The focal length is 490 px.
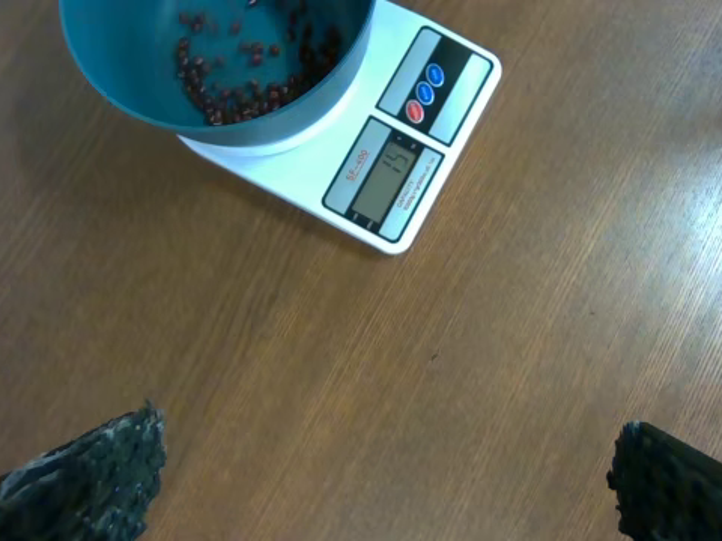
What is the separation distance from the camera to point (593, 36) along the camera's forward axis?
0.33 m

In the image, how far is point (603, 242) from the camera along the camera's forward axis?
1.016 ft

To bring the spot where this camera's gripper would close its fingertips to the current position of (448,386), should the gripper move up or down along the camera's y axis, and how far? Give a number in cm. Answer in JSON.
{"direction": "down", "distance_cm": 4.0}

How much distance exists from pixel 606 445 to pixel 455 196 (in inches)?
7.29

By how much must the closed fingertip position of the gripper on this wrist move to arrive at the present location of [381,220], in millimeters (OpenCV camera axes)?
(7, -66, 218)

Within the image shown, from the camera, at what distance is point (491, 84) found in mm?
322

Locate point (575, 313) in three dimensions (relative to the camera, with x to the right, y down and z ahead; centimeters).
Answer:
(13.8, 2.8, 30.5)

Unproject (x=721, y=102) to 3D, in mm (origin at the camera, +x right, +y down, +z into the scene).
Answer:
(247, -115, 315)

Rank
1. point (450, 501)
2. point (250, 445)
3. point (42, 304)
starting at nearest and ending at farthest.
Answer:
point (450, 501)
point (250, 445)
point (42, 304)

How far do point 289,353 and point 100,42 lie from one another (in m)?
0.21

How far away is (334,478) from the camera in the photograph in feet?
1.01

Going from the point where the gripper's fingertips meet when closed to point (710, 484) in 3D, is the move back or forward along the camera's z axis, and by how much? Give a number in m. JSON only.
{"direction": "back", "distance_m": 0.027}

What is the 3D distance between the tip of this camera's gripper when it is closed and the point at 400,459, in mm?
226

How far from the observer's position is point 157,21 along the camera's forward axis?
0.32 m

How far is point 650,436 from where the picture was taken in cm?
8.5

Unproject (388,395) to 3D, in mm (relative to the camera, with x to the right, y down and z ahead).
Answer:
(18, 80, 311)

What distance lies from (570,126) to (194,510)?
353 mm

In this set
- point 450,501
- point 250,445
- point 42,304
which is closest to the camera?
point 450,501

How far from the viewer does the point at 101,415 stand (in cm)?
33.2

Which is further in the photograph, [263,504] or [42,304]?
[42,304]

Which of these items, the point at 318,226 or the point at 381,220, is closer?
the point at 381,220

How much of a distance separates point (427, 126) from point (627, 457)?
10.29 inches

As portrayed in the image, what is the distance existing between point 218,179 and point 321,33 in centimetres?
12.0

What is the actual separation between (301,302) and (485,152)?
161mm

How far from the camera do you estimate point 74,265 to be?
13.86 inches

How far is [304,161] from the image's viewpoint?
0.32 m
